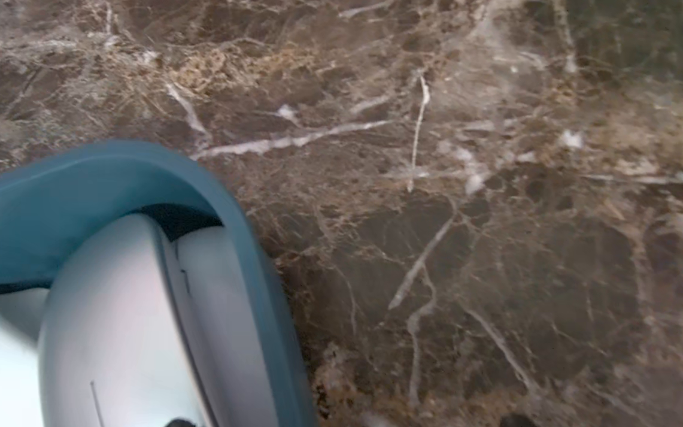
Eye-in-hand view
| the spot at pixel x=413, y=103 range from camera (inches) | 7.2 |
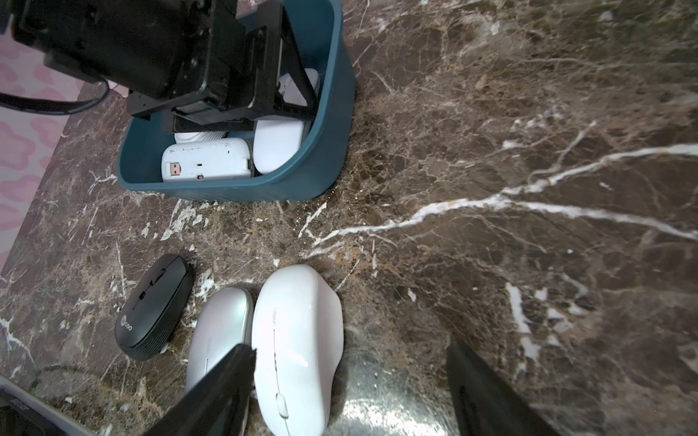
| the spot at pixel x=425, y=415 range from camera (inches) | 5.9 |
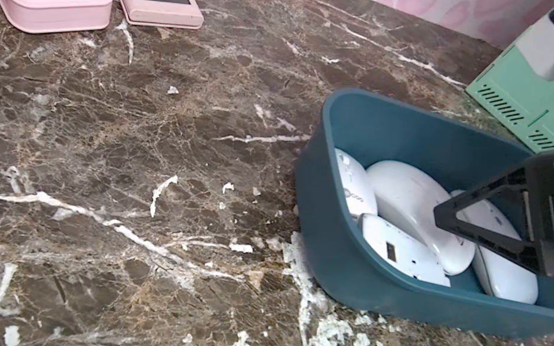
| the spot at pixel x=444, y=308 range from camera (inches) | 11.1 |
